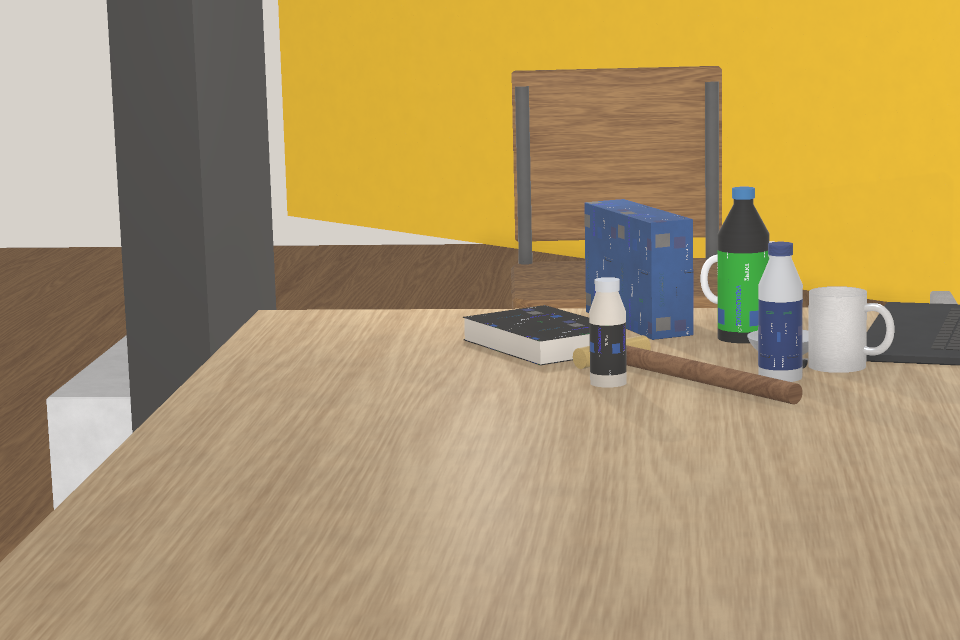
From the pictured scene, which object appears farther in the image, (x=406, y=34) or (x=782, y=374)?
(x=406, y=34)

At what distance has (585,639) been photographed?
5.632 ft

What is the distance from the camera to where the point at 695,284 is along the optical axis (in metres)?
4.04

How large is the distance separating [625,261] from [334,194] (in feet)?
16.58

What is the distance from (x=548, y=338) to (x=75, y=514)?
2.611 feet

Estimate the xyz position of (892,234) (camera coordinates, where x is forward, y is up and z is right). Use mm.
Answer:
(6114, 247, 1191)

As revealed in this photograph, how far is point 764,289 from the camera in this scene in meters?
2.56

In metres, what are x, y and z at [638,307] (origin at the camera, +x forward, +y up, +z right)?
(2.861, 0.017, 0.214)

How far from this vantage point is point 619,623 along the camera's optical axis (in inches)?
68.96

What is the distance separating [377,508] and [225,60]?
6.484 feet

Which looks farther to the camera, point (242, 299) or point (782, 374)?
point (242, 299)

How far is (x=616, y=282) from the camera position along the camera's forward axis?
8.391 ft

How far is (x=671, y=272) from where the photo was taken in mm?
2824

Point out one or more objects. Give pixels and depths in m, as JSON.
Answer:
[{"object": "box", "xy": [642, 264], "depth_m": 2.836}, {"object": "bottle", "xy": [607, 335], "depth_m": 2.559}]

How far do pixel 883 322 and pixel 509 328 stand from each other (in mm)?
510

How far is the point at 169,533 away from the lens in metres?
2.03

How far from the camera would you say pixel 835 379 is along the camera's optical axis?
101.69 inches

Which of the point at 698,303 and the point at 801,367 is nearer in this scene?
the point at 801,367
